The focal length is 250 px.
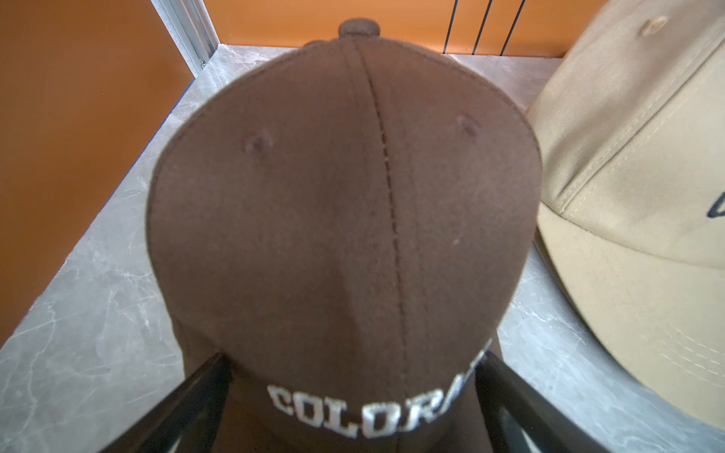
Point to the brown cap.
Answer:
[345, 195]

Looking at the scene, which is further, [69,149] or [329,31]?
[329,31]

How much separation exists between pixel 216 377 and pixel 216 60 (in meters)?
0.366

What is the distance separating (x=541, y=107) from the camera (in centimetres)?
16.5

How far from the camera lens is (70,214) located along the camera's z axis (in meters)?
0.217

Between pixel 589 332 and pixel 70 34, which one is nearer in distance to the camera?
pixel 589 332

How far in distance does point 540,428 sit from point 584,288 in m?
0.128

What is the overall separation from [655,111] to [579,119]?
0.030 m

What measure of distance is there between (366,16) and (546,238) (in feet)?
1.026

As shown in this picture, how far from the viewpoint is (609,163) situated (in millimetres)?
141

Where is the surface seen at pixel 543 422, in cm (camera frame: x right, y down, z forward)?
(4.9, 4.9, 6.6)

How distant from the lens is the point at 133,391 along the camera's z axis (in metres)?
0.150

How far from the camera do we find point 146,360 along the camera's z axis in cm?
15.8

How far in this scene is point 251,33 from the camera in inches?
13.89

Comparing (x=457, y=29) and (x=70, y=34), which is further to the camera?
(x=457, y=29)

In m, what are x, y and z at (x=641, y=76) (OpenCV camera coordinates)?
(0.144, -0.069, 0.127)

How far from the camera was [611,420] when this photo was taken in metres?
0.137

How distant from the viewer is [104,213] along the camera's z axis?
0.707ft
